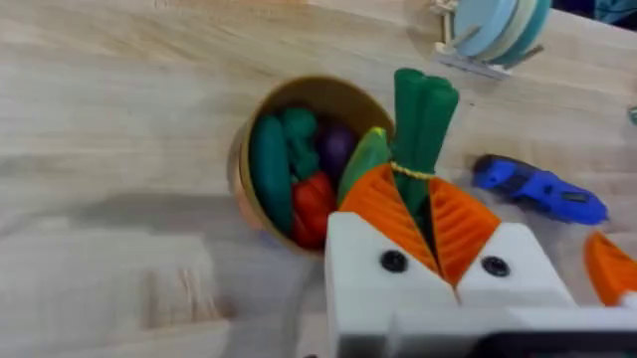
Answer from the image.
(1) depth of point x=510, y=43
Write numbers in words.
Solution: forty-three centimetres
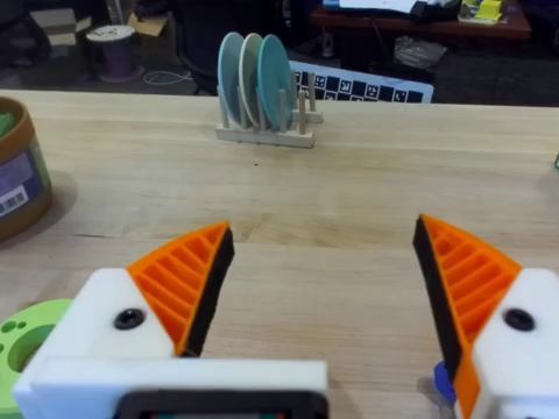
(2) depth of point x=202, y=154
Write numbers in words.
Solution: fifty-four centimetres
